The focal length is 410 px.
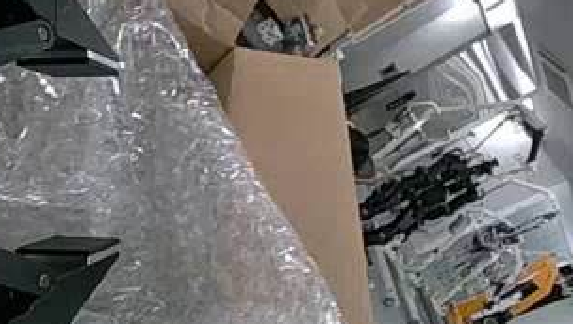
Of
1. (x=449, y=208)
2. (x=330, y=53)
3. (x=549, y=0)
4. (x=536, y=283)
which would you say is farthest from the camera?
(x=536, y=283)

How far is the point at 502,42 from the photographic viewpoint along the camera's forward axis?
4.69m

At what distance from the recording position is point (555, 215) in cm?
365.6

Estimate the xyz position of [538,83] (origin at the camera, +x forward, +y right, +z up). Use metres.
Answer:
(5.343, 3.338, 1.040)

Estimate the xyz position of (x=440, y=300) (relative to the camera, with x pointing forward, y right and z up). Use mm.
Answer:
(5098, 1914, -1730)

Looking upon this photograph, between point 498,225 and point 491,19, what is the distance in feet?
7.16

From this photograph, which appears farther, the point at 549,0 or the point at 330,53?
the point at 549,0

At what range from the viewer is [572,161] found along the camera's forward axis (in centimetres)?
585.0

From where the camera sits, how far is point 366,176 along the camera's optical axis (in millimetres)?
2028

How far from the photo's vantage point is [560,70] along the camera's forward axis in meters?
4.50

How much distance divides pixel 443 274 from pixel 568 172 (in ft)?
9.64

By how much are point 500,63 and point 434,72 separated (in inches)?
34.12

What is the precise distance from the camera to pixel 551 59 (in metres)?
4.55

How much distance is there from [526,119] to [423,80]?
1937 millimetres

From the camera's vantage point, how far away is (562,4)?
12.226 feet

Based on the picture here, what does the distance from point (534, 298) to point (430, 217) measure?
3.46m

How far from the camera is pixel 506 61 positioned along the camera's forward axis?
4.78 m

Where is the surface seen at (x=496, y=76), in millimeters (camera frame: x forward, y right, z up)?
(4784, 2489, 1018)

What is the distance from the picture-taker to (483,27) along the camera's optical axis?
4560 millimetres

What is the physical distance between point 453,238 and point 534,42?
8.245 ft

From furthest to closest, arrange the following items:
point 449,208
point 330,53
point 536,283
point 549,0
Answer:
point 536,283, point 549,0, point 449,208, point 330,53

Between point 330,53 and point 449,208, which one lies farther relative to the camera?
point 449,208
